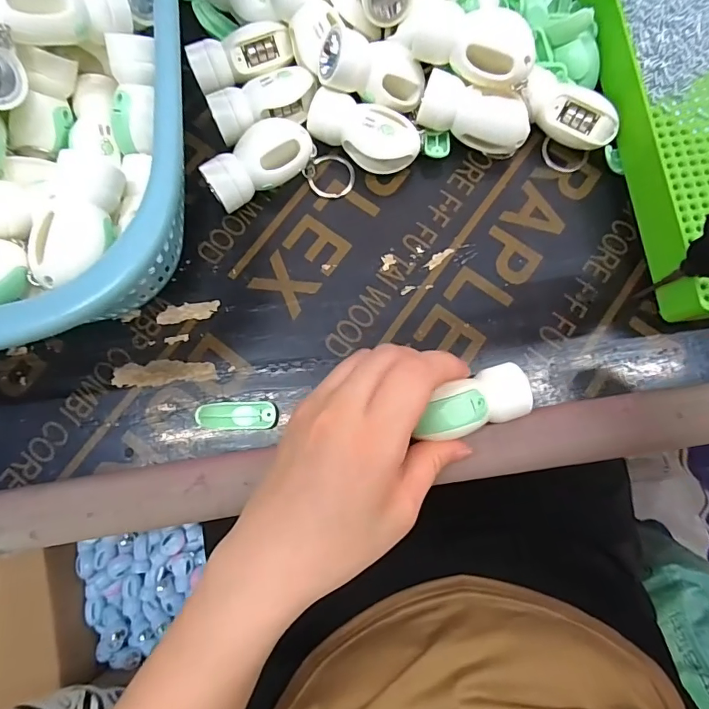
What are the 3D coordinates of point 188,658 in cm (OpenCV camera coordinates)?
(-7.6, 14.0, 20.5)

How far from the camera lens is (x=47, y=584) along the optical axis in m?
0.740

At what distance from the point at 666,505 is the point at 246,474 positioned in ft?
2.406

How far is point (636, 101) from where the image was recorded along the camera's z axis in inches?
10.02

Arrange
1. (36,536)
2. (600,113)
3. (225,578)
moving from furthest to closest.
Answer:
1. (600,113)
2. (36,536)
3. (225,578)

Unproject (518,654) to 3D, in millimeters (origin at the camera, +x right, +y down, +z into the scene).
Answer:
(99, 180, 269)

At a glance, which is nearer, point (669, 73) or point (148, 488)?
point (148, 488)

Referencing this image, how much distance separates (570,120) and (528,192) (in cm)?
4.4

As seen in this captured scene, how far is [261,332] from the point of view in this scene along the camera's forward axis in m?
0.266

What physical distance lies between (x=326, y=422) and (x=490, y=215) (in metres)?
0.177

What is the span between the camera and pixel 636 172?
26.1 centimetres

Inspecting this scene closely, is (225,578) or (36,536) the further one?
(36,536)

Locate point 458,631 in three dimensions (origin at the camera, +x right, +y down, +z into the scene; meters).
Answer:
(0.065, 0.173, 0.280)

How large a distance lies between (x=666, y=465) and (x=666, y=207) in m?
0.656

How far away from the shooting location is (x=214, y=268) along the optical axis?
27.2 centimetres

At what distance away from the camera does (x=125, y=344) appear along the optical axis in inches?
10.38

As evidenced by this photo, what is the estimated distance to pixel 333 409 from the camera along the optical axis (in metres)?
0.188

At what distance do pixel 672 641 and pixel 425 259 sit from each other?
684 millimetres

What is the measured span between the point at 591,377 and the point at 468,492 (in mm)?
151

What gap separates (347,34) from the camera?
24.2cm

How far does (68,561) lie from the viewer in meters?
0.790

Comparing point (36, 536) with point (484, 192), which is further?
point (484, 192)

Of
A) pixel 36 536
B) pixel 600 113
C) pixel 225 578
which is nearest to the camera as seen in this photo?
pixel 225 578
